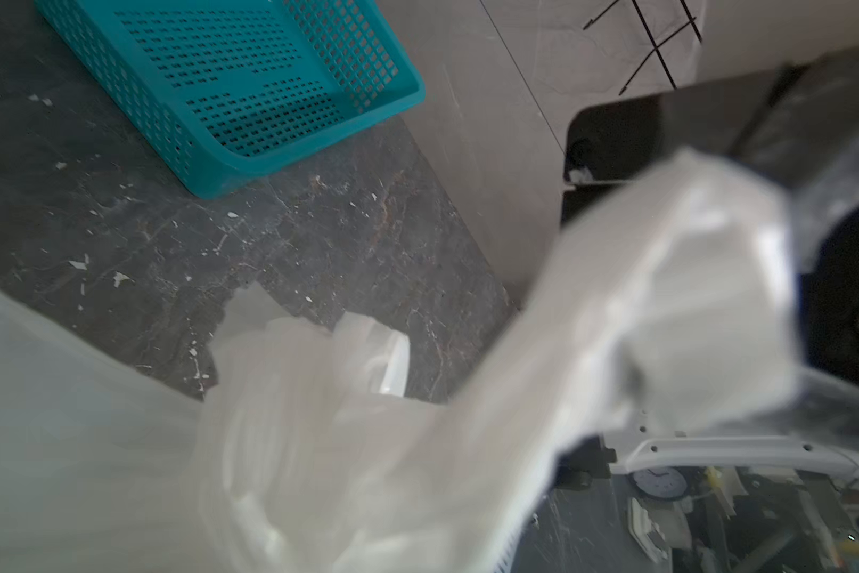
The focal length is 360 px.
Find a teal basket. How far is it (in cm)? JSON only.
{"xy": [242, 83], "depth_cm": 40.7}
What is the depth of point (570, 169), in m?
0.10
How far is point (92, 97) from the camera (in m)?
0.30
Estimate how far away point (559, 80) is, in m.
0.55
